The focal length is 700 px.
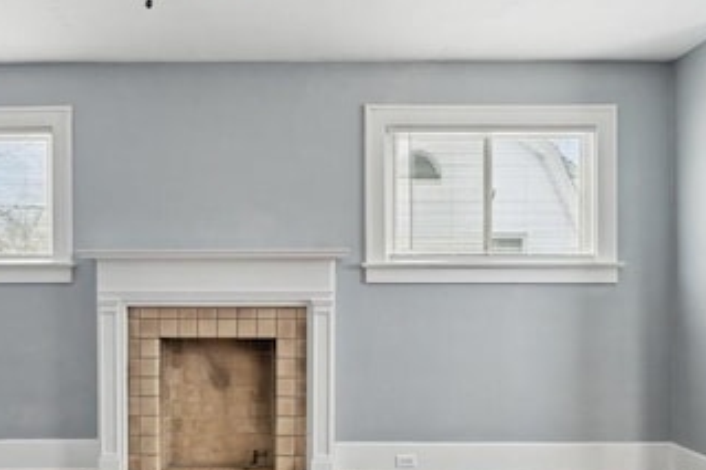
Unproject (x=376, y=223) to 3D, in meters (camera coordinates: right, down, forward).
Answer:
(0.13, -0.06, 4.39)

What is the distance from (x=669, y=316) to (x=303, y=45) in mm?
2776

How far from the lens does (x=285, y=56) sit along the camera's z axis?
4.32 meters

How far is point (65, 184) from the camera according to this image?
4271 mm

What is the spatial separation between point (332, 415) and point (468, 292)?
115 centimetres

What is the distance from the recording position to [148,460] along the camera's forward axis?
4.06 meters

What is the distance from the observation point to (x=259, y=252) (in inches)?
162

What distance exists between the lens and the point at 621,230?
4505 millimetres

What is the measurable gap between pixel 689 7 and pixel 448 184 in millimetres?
1538

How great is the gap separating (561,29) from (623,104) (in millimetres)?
814

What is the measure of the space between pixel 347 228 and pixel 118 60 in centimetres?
176

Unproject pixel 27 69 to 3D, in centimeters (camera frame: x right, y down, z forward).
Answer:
(-205, -103, 432)

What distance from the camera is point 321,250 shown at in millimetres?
4280

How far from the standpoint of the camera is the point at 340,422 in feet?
14.0

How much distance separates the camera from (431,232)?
449 cm

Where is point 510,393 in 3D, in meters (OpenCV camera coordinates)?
(0.97, 1.00, 4.37)

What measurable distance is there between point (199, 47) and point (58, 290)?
172cm

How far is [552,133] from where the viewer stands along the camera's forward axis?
457cm
